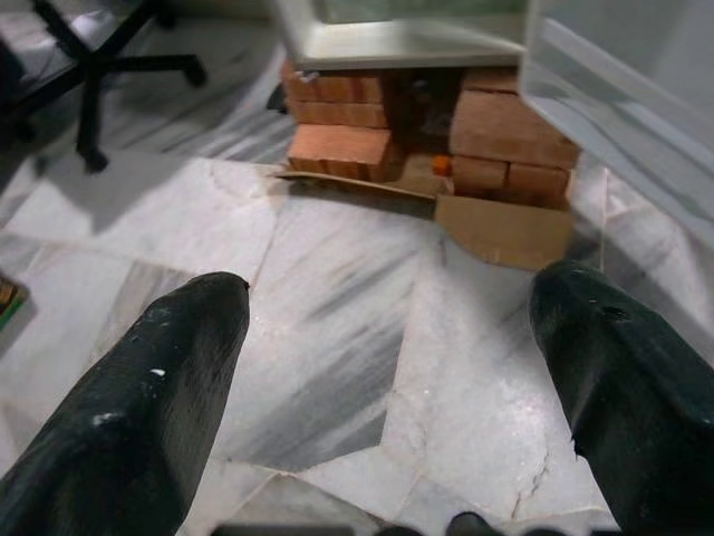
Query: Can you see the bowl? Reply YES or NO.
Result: NO
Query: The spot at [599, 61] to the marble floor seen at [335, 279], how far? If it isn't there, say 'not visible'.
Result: around 21.1 inches
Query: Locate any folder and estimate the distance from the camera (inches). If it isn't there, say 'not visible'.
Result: not visible
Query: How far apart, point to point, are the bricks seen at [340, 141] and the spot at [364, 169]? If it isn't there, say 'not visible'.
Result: around 2.9 inches
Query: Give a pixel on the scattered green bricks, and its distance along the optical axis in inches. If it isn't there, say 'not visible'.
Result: not visible
